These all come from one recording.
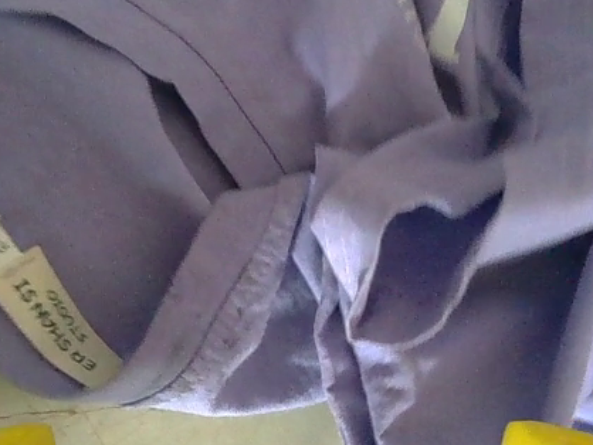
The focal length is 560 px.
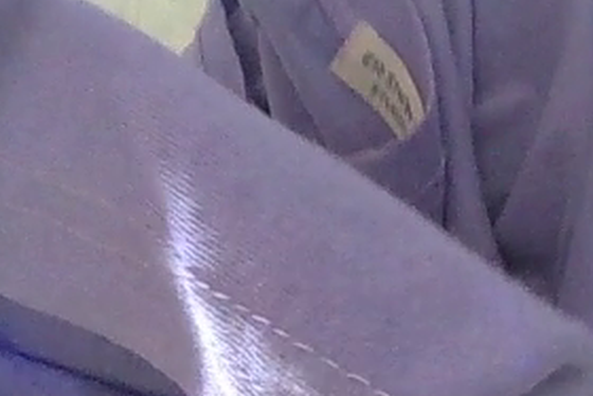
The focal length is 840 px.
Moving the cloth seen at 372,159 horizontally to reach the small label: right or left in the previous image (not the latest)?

Left.

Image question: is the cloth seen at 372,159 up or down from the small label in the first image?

Up.

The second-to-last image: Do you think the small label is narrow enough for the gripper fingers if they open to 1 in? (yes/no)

Yes.

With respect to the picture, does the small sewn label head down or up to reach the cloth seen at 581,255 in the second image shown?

Down.

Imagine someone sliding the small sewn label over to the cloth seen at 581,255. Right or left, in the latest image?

Right.

